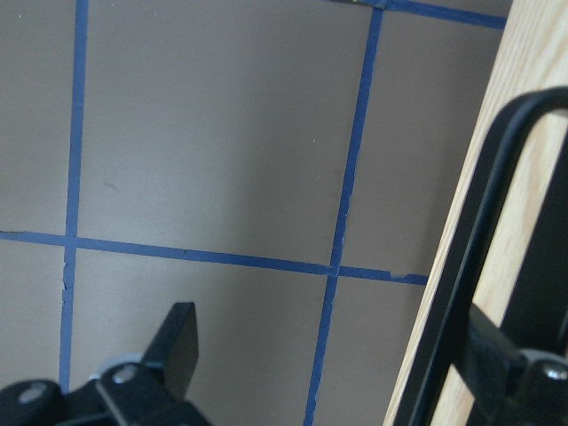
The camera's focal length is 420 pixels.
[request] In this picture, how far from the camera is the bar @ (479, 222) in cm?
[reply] Looking through the camera, the bar @ (479, 222) is about 12.4 centimeters away.
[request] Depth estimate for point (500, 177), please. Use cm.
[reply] In camera coordinates, point (500, 177) has a depth of 12.1 centimeters.
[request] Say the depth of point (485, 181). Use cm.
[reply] The distance between the lens and point (485, 181) is 12.4 centimeters.
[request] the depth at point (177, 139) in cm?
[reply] The z-distance from the camera to point (177, 139) is 36.1 centimeters.
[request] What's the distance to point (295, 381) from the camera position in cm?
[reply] From the look of it, point (295, 381) is 41.0 centimeters from the camera.
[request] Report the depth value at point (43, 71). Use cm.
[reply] Seen from the camera, point (43, 71) lies at a depth of 34.6 centimeters.
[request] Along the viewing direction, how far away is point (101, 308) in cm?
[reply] From the viewpoint of this photo, point (101, 308) is 38.6 centimeters away.
